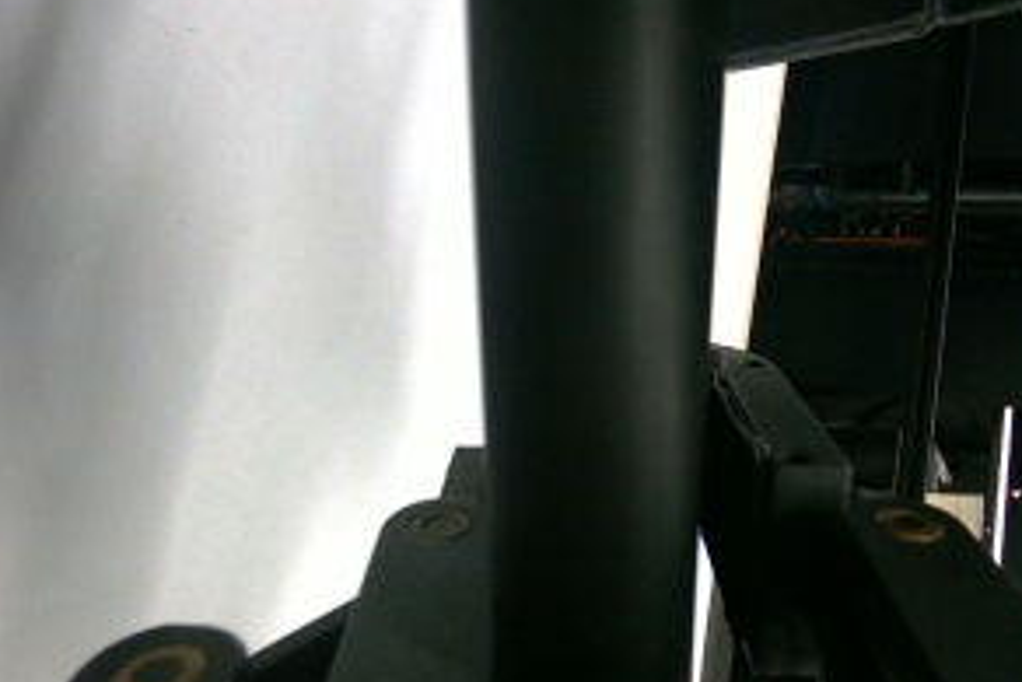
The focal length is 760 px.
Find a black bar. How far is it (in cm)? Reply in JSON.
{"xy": [593, 19], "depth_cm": 4.1}
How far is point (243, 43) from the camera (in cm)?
13.0
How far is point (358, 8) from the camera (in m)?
0.153
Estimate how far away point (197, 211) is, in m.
0.125
